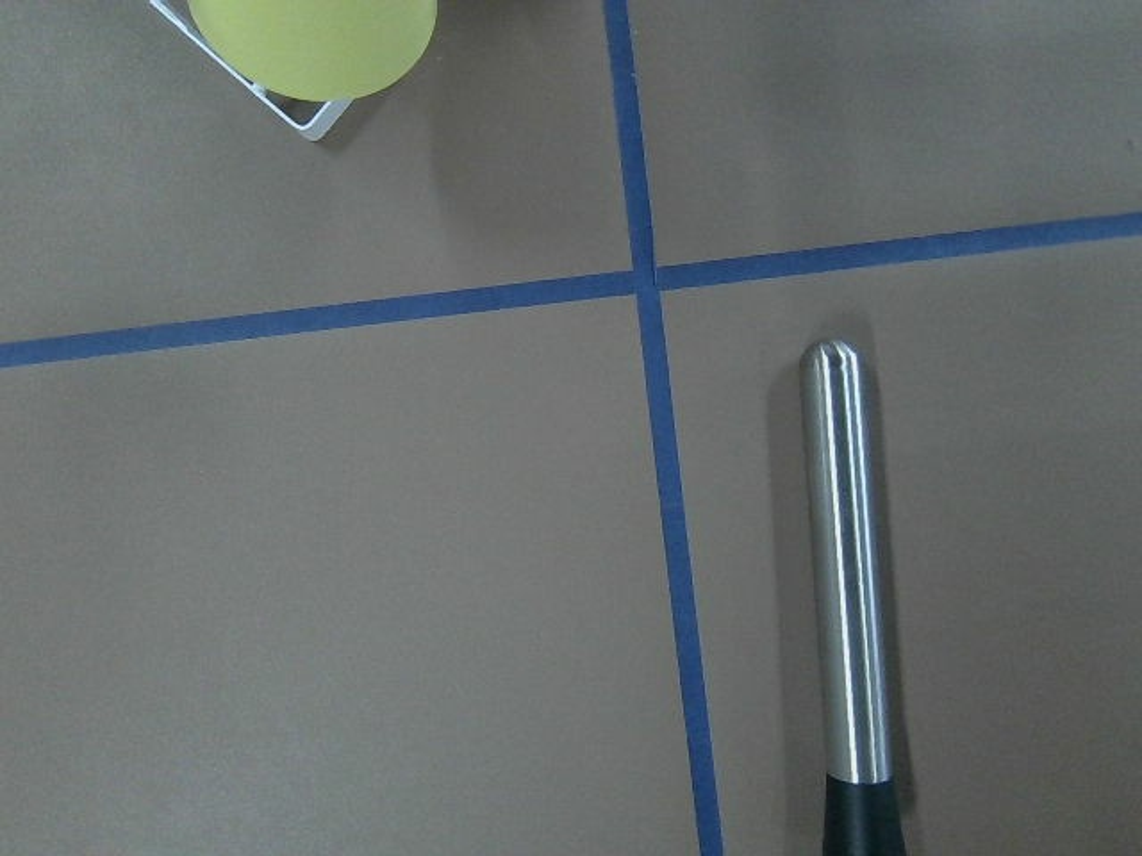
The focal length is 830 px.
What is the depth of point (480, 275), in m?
0.341
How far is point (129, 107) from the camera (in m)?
0.339
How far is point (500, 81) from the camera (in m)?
0.339
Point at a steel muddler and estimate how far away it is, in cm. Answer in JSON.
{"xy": [844, 569], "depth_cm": 32.9}
